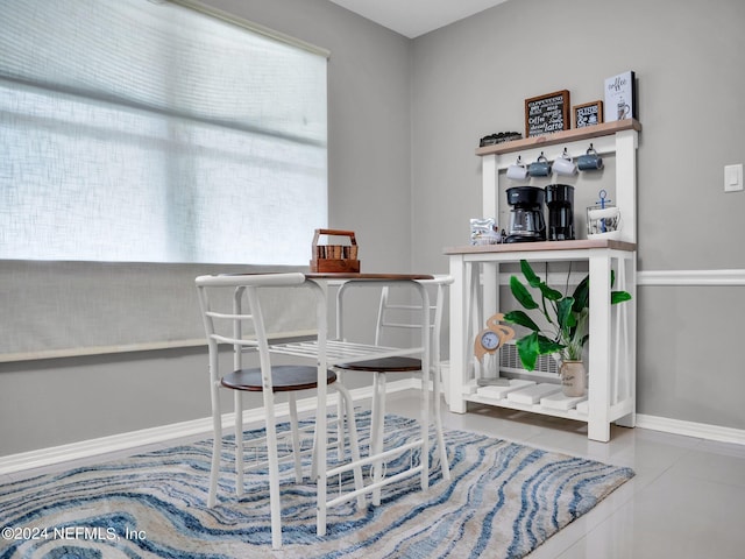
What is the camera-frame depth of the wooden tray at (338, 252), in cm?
172.6
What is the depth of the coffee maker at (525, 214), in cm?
287.3
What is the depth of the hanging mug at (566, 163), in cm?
297.5
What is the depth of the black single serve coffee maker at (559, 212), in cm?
284.4
